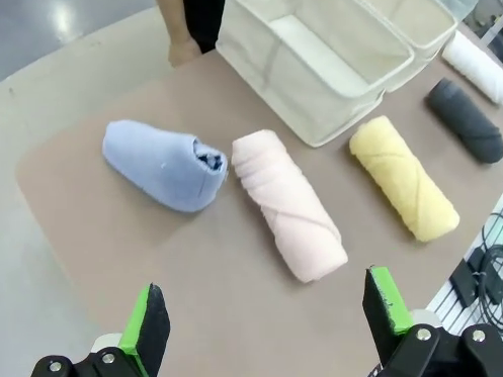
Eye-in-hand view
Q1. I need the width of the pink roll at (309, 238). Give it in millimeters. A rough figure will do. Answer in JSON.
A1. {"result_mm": 75}

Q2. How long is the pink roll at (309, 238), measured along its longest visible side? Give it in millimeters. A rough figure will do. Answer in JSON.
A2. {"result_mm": 216}

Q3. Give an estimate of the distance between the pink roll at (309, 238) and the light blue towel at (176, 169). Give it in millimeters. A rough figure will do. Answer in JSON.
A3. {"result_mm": 195}

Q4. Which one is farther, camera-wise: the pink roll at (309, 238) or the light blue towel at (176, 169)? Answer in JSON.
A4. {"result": "pink roll"}

